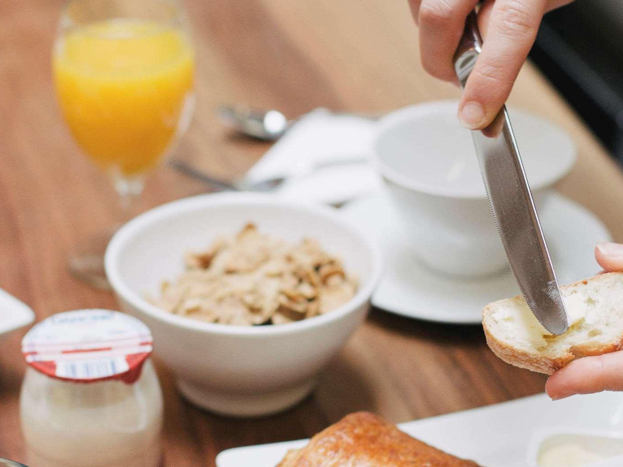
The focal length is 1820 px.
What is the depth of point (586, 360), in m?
0.730
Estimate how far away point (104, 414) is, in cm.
78.5
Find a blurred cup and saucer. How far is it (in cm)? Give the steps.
Position in the image: (460, 215)
Opposite edges: (345, 212), (591, 215)
Span in the image = sqrt((591 - 345)**2 + (215 - 212)**2) = 246 px
Real span ~ 12.9 cm
Distance = focal length * real span / span in the image = 1820 * 12.9 / 246 = 95.4 cm
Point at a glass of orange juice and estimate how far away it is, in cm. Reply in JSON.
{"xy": [123, 89], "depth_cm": 94.5}
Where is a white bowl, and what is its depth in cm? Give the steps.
Position in the image: (238, 349)
Opposite edges: (104, 255), (348, 338)
Span in the image = sqrt((348 - 104)**2 + (338 - 255)**2) = 258 px
Real span ~ 12.2 cm
Distance = focal length * real span / span in the image = 1820 * 12.2 / 258 = 86.1 cm
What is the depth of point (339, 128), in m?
1.069
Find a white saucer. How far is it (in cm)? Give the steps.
Position in the image: (476, 292)
Opposite edges: (385, 271), (610, 236)
Span in the image = sqrt((610 - 385)**2 + (271 - 236)**2) = 228 px
Real span ~ 12.0 cm
Distance = focal length * real span / span in the image = 1820 * 12.0 / 228 = 95.8 cm
